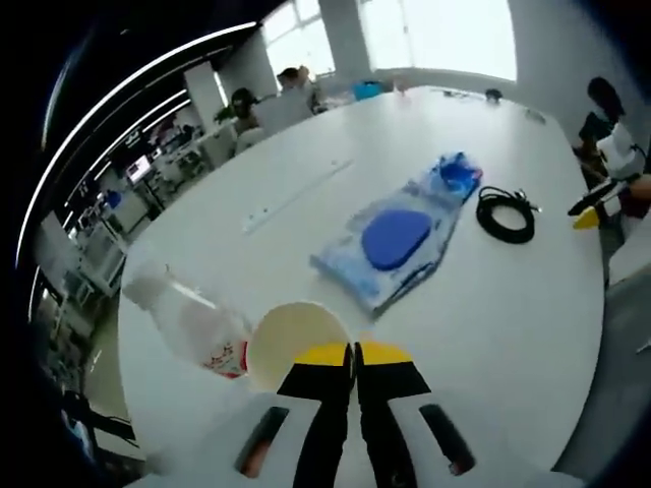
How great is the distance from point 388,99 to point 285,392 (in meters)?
1.33

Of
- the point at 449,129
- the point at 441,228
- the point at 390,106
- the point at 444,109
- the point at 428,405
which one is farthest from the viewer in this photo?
the point at 390,106

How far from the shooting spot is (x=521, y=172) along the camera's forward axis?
342 mm

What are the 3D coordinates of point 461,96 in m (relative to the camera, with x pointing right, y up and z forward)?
(0.732, 0.993, 0.972)

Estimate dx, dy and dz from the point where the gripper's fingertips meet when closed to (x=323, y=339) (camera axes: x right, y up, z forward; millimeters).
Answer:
(-11, 0, -9)

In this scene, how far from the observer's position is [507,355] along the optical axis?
155 mm

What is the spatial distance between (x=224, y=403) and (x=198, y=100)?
561.9 cm

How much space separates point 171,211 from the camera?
1.963ft

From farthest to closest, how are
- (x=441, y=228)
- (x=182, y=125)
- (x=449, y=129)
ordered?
(x=182, y=125) → (x=449, y=129) → (x=441, y=228)

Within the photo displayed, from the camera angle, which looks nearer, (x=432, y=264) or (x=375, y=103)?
(x=432, y=264)

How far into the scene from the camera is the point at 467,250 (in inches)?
9.85

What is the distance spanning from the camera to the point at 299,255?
0.30m

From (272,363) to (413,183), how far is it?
32.4 centimetres

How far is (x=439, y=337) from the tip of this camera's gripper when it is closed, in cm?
12.2

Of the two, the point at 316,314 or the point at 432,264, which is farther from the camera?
the point at 432,264

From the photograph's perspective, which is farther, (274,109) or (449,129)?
(274,109)

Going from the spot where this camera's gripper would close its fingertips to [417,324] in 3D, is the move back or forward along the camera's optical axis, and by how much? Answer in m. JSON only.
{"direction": "forward", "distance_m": 0.081}

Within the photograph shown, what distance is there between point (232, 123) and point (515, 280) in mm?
3297

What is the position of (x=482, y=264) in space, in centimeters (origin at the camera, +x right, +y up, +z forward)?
(16.9, -1.7, 23.1)

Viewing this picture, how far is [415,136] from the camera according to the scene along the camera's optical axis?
20.59 inches

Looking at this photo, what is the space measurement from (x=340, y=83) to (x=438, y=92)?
3.552 ft

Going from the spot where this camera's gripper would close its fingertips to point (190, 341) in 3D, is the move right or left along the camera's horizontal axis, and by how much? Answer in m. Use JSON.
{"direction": "left", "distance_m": 0.094}

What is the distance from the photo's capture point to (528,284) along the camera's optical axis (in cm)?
19.5

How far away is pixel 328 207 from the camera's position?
1.203 ft

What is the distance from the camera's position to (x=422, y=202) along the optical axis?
1.021 ft

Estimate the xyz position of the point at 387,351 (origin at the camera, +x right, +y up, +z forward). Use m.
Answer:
(0.020, -0.051, 0.101)

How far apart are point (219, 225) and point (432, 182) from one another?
440 mm
